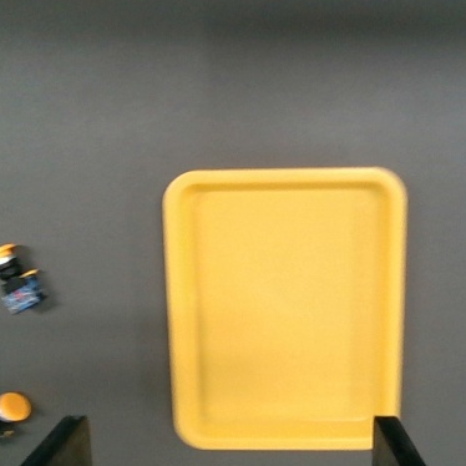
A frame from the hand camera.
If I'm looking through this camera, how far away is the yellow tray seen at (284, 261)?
57.2 cm.
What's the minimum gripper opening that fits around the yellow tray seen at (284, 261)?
26.8 cm.
